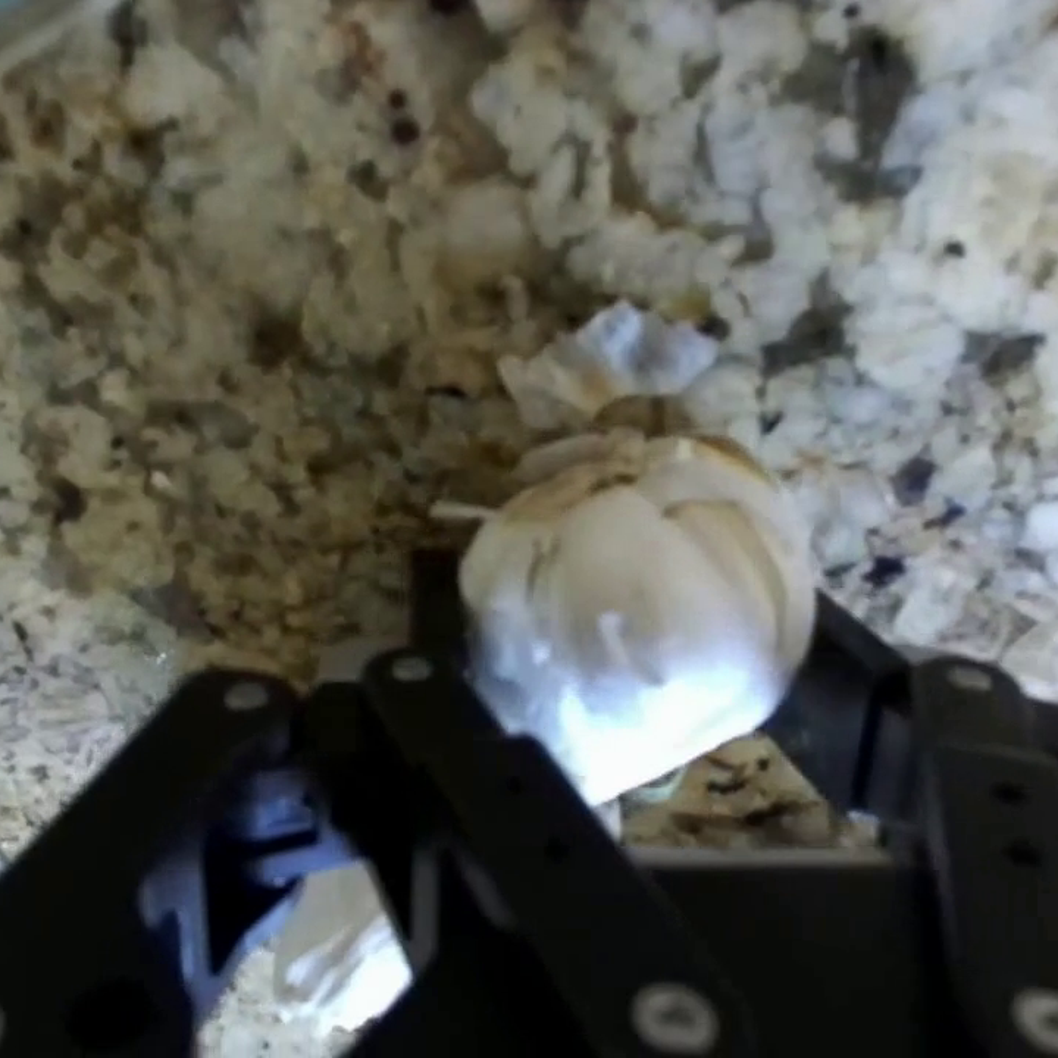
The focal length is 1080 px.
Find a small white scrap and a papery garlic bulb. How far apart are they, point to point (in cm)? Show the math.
Small white scrap: pixel (634, 354), depth ≈ 15.2 cm
Papery garlic bulb: pixel (634, 567), depth ≈ 13.2 cm
Offset in the image plane ≈ 3.0 cm
Depth offset = 15.2 - 13.2 = 2.0 cm
Straight-line distance = √(offset in the image plane² + depth offset²) = √(3.0² + 2.0²) = 3.6 cm
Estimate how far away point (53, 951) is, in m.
0.083
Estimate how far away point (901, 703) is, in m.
0.123
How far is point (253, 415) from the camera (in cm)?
16.6
